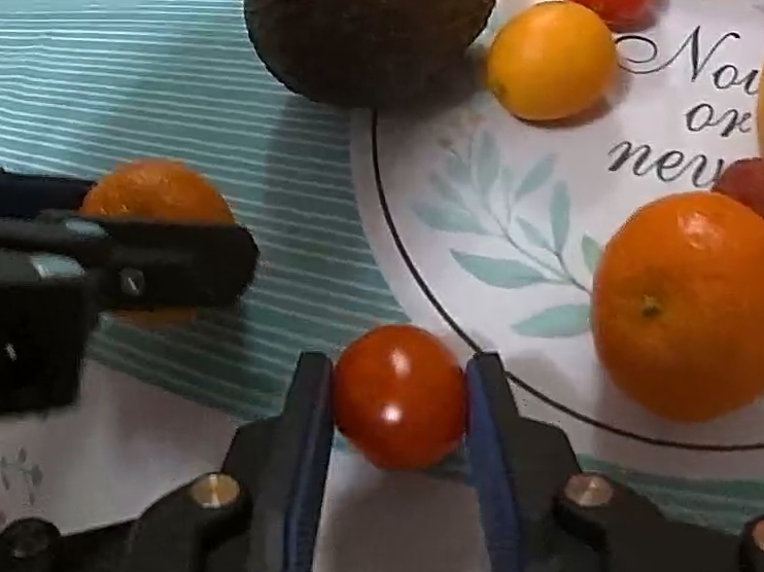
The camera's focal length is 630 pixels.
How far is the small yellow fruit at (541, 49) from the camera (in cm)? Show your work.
Real size ≈ 3.1 cm
Opposite edges: (515, 16), (588, 108)
Size in the image = √((588 - 515)² + (108 - 16)²) = 117 px
Depth = focal length × real size / size in the image = 630 × 3.1 / 117 = 16.7 cm
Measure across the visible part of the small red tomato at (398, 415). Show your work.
Real size ≈ 2.8 cm
Opposite edges: (398, 325), (398, 468)
Size in the image = 468 - 325 = 143 px
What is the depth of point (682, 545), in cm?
6.8
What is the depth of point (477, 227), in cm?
15.9
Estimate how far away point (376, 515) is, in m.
0.13
